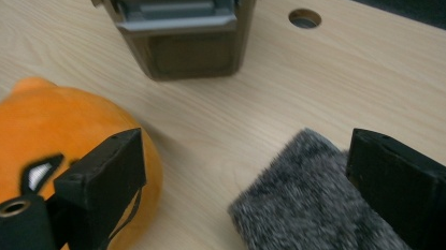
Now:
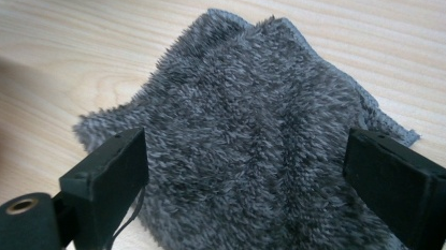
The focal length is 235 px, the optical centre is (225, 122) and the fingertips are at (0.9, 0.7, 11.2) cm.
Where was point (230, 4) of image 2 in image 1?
[318, 123]
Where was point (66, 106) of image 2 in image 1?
[200, 177]
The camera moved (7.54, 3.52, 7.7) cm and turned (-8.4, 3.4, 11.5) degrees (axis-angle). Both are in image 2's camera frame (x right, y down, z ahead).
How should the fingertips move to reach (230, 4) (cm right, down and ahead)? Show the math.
Match in image 1: (318, 123)
Lens distortion: small
With the camera's turn undone = (318, 123) rotated by (8.4, -3.4, -11.5) degrees = (299, 72)
Parallax in x = 299 - 230 = 69 px
Pixels from centre = 299 - 225 = 74 px
Depth = (focal length * move right - pixels from centre * move ahead) / parallax = (235 * 7.54 - 74 * 7.7) / 69 = (1771.9 - 569.8) / 69 = 1202.1 / 69 = 17.4 cm
Right of the camera = (x - centre x) * depth / focal length = (230 - 225) * 17.4 / 235 = 0.4 cm
Down from the camera = (y - centre y) * depth / focal length = (4 - 122) * 17.4 / 235 = -8.7 cm
From the fingertips = (right, down, depth) - fingertips = (0.4, -8.7, 17.4) - (0.9, 0.7, 11.2) = (-0.5, -9.4, 6.2) cm
Between the fingers? no
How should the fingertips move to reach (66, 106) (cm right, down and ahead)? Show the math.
Match in image 1: (200, 177)
Lens distortion: small
With the camera's turn undone = (200, 177) rotated by (8.4, -3.4, -11.5) degrees = (195, 147)
Parallax in x = 195 - 66 = 129 px
Pixels from centre = 195 - 225 = -30 px
Depth = (focal length * move right - pixels from centre * move ahead) / parallax = (235 * 7.54 - (-30) * 7.7) / 129 = (1771.9 - (-231)) / 129 = 2002.9 / 129 = 15.5 cm
Right of the camera = (x - centre x) * depth / focal length = (66 - 225) * 15.5 / 235 = -10.5 cm
Down from the camera = (y - centre y) * depth / focal length = (106 - 122) * 15.5 / 235 = -1.1 cm
From the fingertips = (right, down, depth) - fingertips = (-10.5, -1.1, 15.5) - (0.9, 0.7, 11.2) = (-11.4, -1.8, 4.3) cm
Between the fingers? no
